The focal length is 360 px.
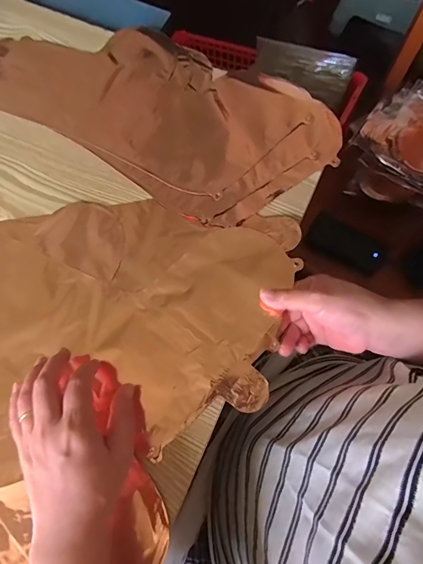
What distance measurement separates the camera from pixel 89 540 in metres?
0.24

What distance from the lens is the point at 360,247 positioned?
2.419 ft

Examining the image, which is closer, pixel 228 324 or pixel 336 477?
pixel 336 477

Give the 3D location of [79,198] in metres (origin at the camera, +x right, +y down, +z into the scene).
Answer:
(-0.151, -0.095, 0.415)

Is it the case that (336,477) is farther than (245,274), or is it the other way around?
(245,274)

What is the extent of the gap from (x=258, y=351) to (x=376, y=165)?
55.4cm

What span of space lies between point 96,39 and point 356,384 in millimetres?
541

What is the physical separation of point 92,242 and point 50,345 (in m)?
0.12

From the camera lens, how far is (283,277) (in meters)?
0.38

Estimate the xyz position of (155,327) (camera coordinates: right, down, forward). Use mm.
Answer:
(-57, 47, 358)

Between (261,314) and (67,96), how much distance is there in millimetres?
364

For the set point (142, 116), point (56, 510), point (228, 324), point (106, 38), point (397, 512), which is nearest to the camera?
point (397, 512)

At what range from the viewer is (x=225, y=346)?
353 millimetres

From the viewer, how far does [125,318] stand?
0.36 metres

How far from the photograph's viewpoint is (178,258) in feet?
1.27

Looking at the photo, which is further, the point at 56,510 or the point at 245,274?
the point at 245,274

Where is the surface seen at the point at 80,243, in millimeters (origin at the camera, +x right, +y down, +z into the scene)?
(-143, -40, 390)

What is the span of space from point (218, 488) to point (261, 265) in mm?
299

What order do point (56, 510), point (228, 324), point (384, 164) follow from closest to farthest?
1. point (56, 510)
2. point (228, 324)
3. point (384, 164)

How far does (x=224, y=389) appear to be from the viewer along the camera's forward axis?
33.9cm

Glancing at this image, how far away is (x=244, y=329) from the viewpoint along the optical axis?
1.180ft

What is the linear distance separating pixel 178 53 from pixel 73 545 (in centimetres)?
55.6

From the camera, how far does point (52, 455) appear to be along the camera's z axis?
25.2cm
